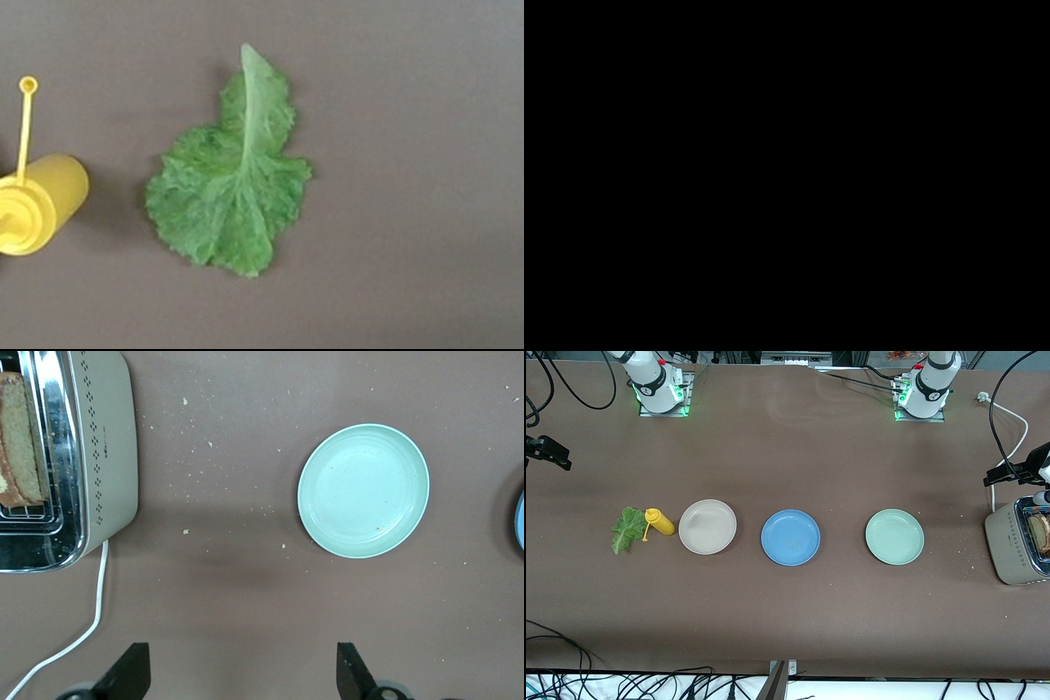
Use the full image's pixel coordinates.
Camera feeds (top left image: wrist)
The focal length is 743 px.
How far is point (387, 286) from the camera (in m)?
0.59
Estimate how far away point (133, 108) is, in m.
0.56
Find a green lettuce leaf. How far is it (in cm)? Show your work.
Pixel: (234, 173)
Endpoints: (182, 256), (293, 106)
Size in the image = sqrt((293 - 182)^2 + (256 - 106)^2) = 187 px
Actual size ≈ 14.1 cm
Depth = focal length * actual size / size in the image = 743 * 14.1 / 187 = 56.0 cm
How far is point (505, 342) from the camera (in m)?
0.60
